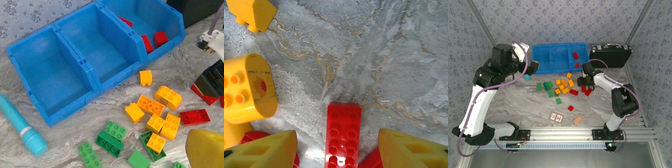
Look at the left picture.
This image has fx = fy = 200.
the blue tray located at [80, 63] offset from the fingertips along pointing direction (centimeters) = 37
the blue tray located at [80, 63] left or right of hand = left
